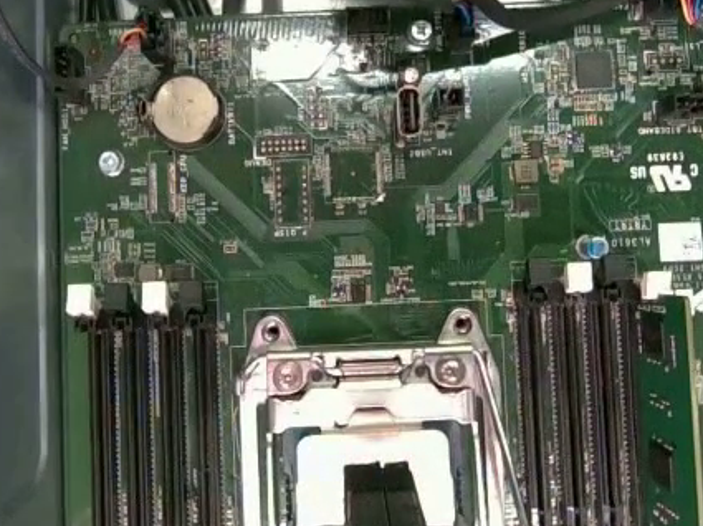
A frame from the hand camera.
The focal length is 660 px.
The chip at (313, 473) sits 18.5cm from the camera.
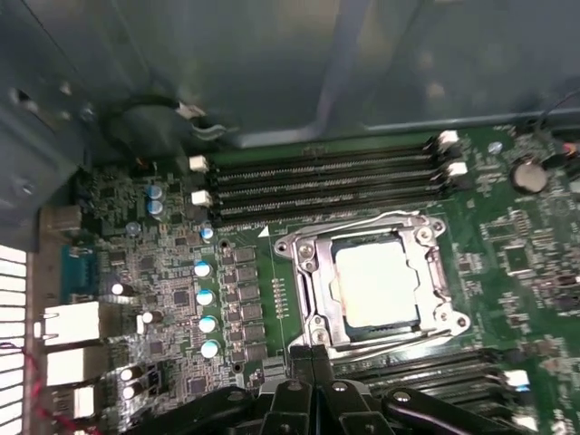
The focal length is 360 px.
The cpu at (377, 284) sits 19.6cm from the camera.
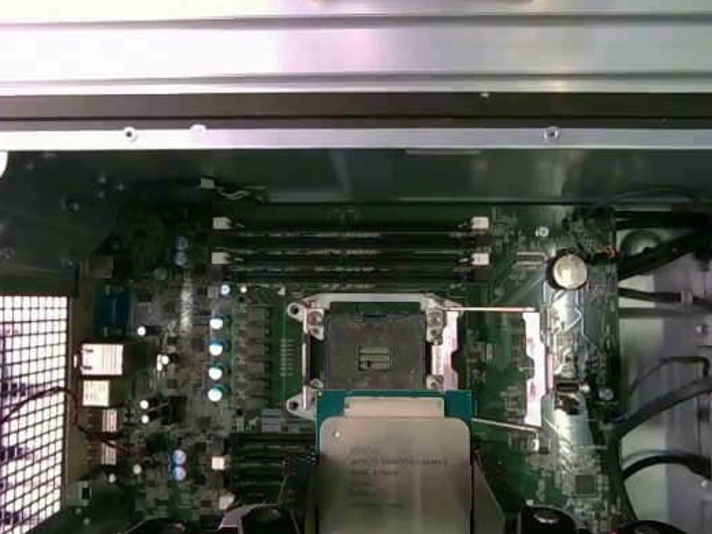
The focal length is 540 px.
The cpu at (392, 490) sits 15.2cm from the camera.
